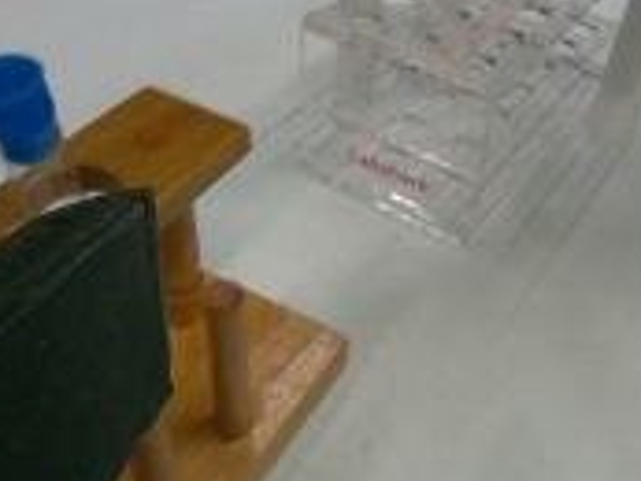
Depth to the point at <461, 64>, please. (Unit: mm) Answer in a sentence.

Relative to the camera, the point at <461, 64> sits at a depth of 277 mm.

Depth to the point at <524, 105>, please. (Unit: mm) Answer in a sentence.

Relative to the camera, the point at <524, 105> sits at a depth of 372 mm.

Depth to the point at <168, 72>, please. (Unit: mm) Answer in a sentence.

Relative to the camera, the point at <168, 72> sits at a depth of 394 mm.

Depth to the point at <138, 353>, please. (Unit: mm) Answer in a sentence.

Relative to the camera, the point at <138, 353> sits at a depth of 88 mm.

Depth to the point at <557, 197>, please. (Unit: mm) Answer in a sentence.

Relative to the camera, the point at <557, 197> sits at a depth of 331 mm.

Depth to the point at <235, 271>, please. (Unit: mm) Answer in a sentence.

Relative to the camera, the point at <235, 271> sits at a depth of 303 mm.

